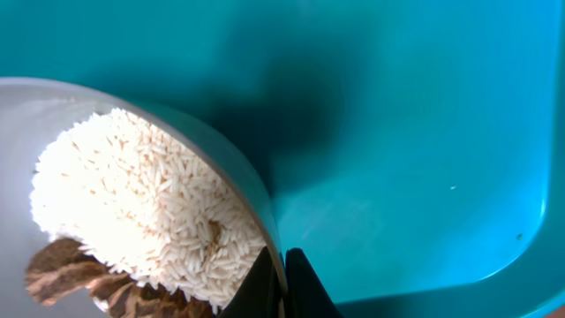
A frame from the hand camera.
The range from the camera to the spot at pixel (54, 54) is 100 millimetres.
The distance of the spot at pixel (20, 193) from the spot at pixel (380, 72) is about 137 millimetres.
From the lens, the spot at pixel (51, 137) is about 100 millimetres away.
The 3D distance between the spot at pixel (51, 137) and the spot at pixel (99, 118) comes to 19 millimetres.
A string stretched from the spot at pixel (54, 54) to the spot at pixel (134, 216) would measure 64 millimetres.
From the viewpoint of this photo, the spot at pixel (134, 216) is 101 millimetres away.
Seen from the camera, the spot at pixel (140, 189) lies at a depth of 99 millimetres.
